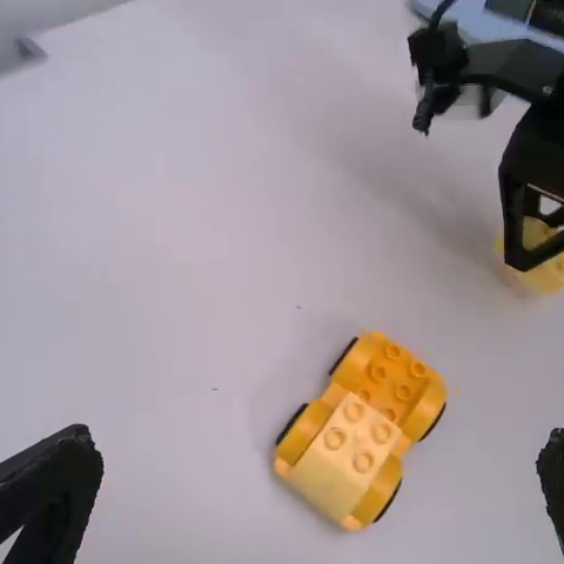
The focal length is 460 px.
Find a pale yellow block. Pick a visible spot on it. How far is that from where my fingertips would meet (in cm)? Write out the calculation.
Where the fingertips would meet: pixel (317, 453), depth ≈ 9.5 cm
Pale yellow block: pixel (333, 475), depth ≈ 20.6 cm
Forward = object depth − fingertip depth = 20.6 − 9.5 = 11.1 cm
Right of the fingertips ≈ 0.7 cm
Down from the fingertips ≈ 5.0 cm
Distance = √(forward² + right² + down²) = √(11.1² + 0.7² + 5.0²) = 12.2 cm
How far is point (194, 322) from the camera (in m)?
0.269
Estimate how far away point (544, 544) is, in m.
0.240
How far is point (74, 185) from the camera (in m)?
0.303
